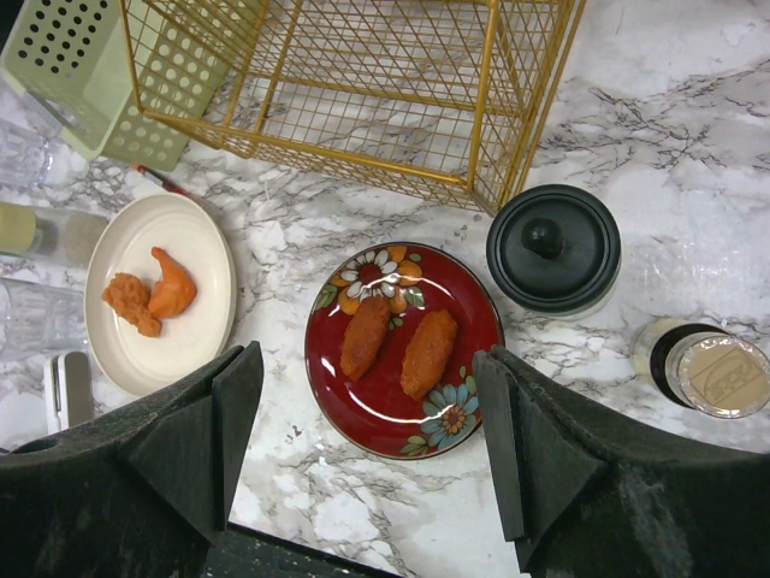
The way the white plate at (x=142, y=364) must go, vertically in the frame, to land at the black lid is up.
Taking the red flowered plate at (x=421, y=279) as reference, the black lid appears on the right side in the photo.
Taking the white plate at (x=142, y=364) as reference, the black lid appears on the right side in the photo.
the white plate at (x=142, y=364) is the destination; in depth from the camera, the black lid goes farther
Pushing the black lid to the red flowered plate at (x=421, y=279) moves it, in depth from the camera, farther
